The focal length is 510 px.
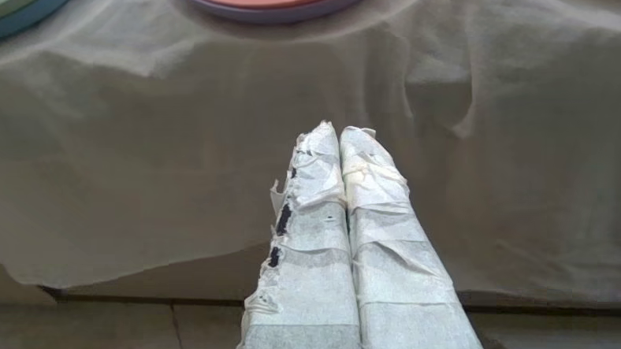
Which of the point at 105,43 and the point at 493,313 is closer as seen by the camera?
the point at 105,43

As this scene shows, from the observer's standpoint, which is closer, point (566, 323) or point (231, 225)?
point (231, 225)

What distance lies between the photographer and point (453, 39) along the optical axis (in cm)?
37.4

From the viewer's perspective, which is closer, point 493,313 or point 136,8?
point 136,8

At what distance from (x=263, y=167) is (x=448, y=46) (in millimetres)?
164

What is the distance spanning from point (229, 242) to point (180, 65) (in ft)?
0.572

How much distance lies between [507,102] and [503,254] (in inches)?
5.85

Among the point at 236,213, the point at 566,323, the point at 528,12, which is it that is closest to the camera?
the point at 528,12

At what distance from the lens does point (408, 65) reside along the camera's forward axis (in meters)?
0.368

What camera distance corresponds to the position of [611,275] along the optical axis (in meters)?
0.448

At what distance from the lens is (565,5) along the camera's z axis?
34.4 centimetres

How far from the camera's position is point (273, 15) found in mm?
349

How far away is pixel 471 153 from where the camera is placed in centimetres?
38.0

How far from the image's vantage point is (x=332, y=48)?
1.160ft

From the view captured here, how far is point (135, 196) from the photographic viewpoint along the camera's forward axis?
16.86 inches

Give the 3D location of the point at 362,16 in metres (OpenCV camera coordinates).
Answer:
(0.037, -0.112, 0.362)

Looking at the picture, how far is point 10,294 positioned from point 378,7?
2.375 ft

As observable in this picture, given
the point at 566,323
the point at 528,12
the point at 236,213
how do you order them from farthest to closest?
the point at 566,323 → the point at 236,213 → the point at 528,12

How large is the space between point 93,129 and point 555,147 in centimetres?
34.0

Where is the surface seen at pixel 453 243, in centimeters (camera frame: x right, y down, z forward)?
(12.3, 5.9, 44.5)

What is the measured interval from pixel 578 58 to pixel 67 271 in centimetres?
50.1

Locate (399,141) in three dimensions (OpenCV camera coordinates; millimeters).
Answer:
(66, -24, 383)

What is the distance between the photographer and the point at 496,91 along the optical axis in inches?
14.03
